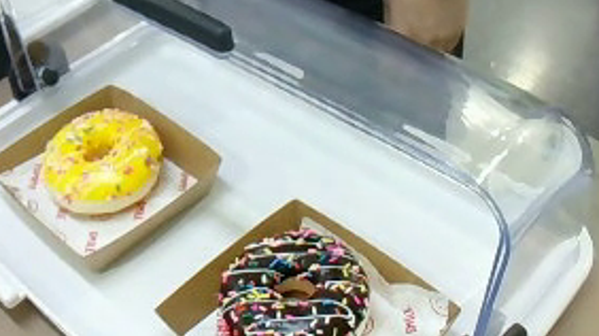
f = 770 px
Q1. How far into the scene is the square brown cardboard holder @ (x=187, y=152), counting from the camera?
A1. 582 millimetres

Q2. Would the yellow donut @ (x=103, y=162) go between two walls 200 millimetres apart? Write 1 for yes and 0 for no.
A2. 1

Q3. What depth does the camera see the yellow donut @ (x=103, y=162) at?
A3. 564 millimetres

